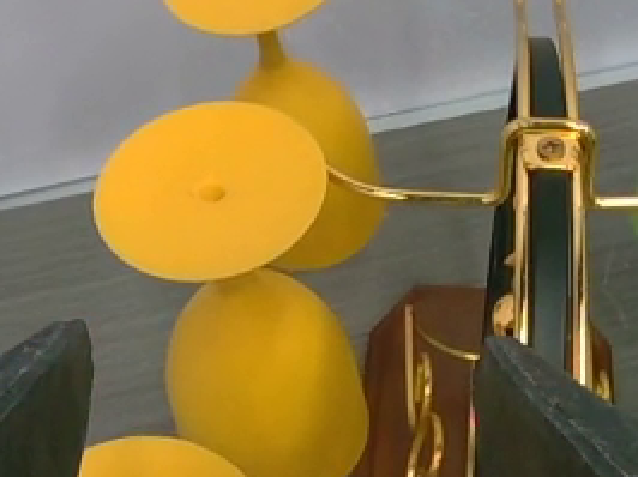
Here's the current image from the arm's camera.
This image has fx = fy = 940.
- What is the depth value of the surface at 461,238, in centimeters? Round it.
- Depth: 60 cm.
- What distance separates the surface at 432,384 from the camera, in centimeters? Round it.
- It's roughly 53 cm from the lens.
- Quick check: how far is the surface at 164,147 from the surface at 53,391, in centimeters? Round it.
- Just about 19 cm.
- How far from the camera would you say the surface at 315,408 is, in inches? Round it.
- Roughly 14 in from the viewpoint.
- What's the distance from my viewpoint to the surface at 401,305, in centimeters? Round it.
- 57 cm or so.
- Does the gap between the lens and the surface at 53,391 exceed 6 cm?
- yep
